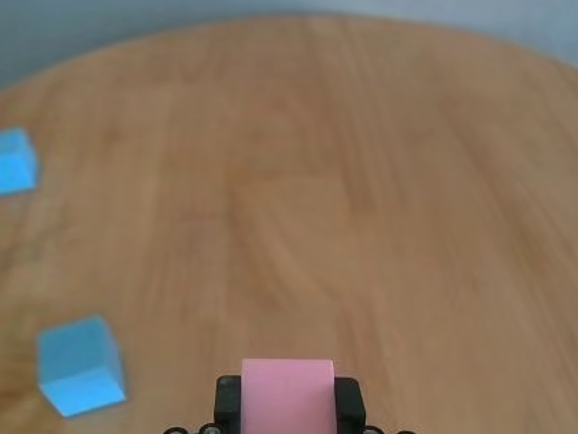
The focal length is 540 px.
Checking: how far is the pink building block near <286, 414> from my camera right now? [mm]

Roughly 159 millimeters from the viewpoint.

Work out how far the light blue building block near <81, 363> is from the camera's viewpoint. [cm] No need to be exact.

The light blue building block near <81, 363> sits about 23 centimeters away.

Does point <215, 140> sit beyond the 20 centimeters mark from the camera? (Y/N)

Y

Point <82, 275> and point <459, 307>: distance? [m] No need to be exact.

Around 0.21 meters, point to point.

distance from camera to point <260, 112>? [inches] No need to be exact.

Point <260, 112> sits about 16 inches away.

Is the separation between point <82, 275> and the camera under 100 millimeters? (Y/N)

N

